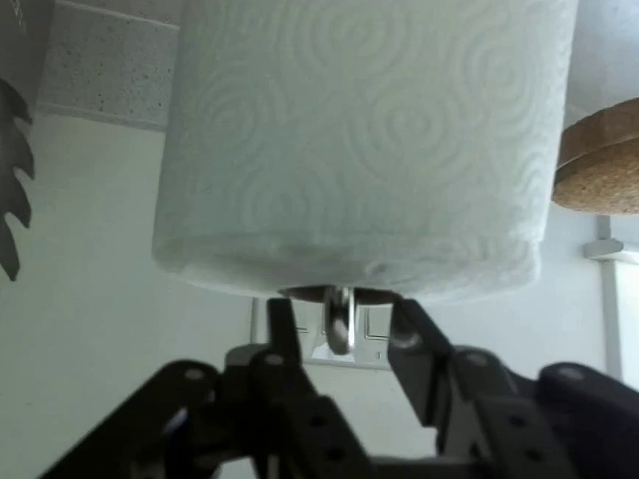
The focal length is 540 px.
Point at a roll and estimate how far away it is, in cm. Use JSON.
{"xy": [369, 109], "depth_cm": 13.5}
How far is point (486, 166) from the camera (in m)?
0.138
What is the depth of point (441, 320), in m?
0.571
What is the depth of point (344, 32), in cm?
13.5
